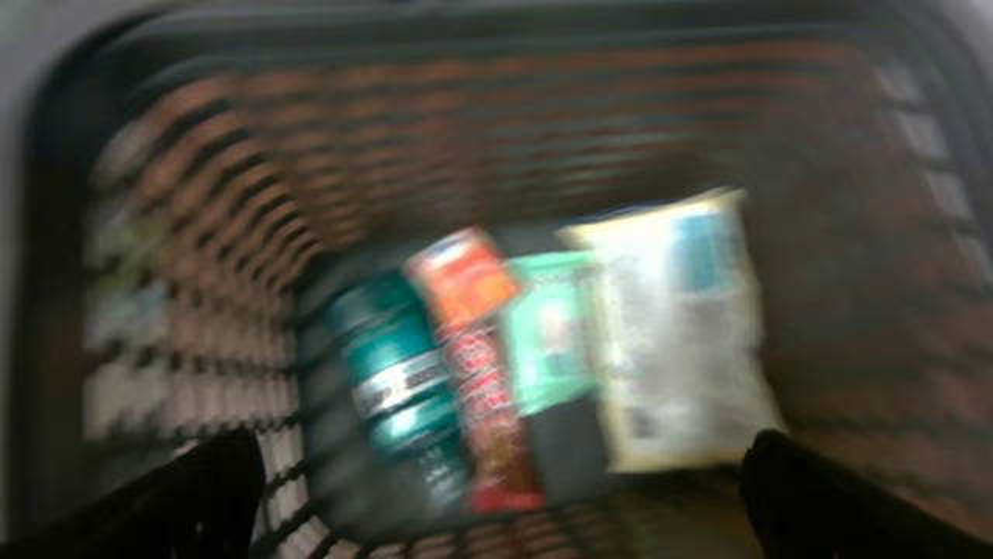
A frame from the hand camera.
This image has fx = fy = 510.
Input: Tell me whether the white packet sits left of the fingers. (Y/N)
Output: N
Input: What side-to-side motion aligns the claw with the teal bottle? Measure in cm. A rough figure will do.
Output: 8 cm left
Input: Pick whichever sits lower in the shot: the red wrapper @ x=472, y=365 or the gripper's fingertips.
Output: the gripper's fingertips
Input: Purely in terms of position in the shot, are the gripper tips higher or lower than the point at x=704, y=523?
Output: higher
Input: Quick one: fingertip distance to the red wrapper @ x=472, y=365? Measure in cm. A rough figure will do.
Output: 31 cm
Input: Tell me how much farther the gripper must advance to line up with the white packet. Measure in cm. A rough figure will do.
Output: 27 cm
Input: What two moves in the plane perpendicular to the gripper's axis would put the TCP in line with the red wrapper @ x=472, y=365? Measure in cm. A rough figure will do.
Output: 2 cm left, 17 cm down
